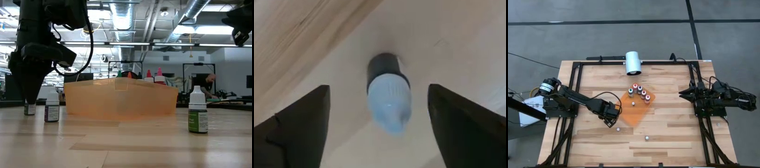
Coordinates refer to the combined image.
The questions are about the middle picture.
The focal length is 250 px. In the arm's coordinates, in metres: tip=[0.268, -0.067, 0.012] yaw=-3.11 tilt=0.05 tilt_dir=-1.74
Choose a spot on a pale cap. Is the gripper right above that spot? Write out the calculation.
Pale cap: at (388, 96)
Going straight down, the gripper lands at: (381, 97)
Offset right in the image ~ 0.002 m
Offset up in the image ~ 0.005 m
Image right, in the arm's axes = (cos(yaw), sin(yaw)) = (cos(-3.11), sin(-3.11)) = (-1.000, -0.032)
Image up, in the arm's axes = (-sin(yaw), cos(yaw)) = (0.032, -1.000)
Move = offset right * image right + offset up * image up = 0.002 * (-1.000, -0.032) + 0.005 * (0.032, -1.000) = (-0.002, -0.005) m
New position = tip + move = (0.268, -0.067) + (-0.002, -0.005) = (0.266, -0.072) m
Distance to move = sqrt((-0.002)**2 + (-0.005)**2) = 0.005 m
Lined up (within 0.02 m)? 0.005 < 0.02, so yes
